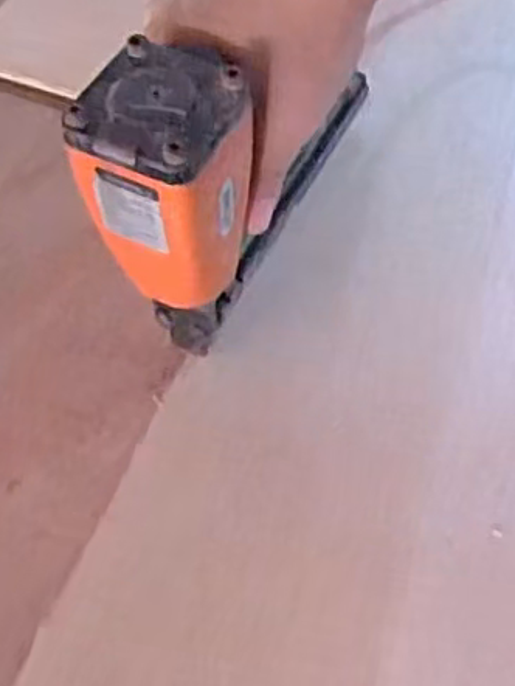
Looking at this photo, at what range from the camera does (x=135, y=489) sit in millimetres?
445

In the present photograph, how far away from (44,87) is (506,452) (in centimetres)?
34.6

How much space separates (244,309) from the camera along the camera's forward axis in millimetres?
487

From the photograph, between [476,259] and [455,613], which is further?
[476,259]

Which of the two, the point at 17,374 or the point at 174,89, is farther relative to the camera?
the point at 17,374

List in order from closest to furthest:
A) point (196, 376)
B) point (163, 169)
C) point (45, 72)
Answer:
point (163, 169) < point (196, 376) < point (45, 72)

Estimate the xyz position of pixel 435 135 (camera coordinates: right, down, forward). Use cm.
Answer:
(10.4, -12.1, 54.9)

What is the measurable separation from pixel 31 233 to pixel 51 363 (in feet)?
0.262

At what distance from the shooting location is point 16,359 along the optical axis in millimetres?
487

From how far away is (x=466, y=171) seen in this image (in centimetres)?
54.0

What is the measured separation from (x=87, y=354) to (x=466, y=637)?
0.213m

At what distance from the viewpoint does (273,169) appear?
401 mm

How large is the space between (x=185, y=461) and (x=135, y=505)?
0.029 m

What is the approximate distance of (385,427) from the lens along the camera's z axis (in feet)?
1.527

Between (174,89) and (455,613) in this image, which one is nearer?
(174,89)

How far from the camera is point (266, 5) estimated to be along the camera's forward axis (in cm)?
35.5

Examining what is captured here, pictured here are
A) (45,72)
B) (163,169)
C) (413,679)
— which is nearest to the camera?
(163,169)

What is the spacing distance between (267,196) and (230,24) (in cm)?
7.9

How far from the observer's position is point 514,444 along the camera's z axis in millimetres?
464

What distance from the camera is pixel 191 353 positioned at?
47.4 cm

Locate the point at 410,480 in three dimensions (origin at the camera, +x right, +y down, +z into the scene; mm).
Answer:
(70, 61, 453)

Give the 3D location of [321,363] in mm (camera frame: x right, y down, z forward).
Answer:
(32, 9, 478)

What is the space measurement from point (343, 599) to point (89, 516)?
11.5 centimetres
